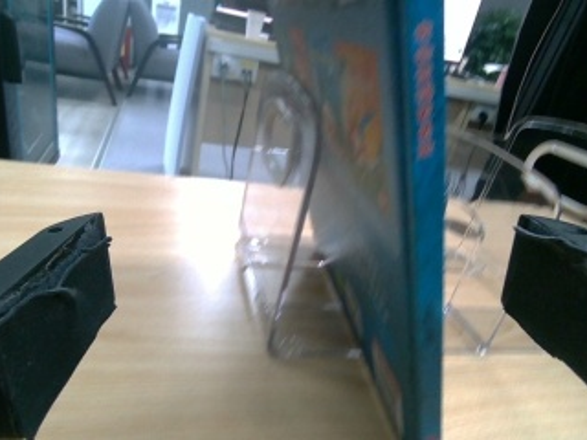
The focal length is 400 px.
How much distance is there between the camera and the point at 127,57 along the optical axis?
3125mm

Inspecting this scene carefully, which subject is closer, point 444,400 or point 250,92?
point 444,400

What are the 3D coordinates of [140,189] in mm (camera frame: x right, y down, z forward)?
(-157, -31, 397)

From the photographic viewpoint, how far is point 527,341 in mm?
315

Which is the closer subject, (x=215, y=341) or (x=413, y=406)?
(x=413, y=406)

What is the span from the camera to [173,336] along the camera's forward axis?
0.785 feet

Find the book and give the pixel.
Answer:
(400,211)

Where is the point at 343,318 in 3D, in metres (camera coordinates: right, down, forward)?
(0.036, 0.070, 0.288)

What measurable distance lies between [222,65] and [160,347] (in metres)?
1.349

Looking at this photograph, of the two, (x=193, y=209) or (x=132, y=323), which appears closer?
(x=132, y=323)

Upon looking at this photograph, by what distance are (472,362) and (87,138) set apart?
7.442ft

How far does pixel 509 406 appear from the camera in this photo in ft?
0.830

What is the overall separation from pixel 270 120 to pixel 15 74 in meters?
1.147

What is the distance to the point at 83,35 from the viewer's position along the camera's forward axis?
91.05 inches

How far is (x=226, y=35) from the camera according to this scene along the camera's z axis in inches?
54.63

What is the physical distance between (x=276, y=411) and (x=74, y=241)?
0.172 metres

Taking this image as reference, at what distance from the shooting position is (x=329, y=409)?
21.9 cm

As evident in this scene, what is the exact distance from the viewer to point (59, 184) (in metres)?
0.368
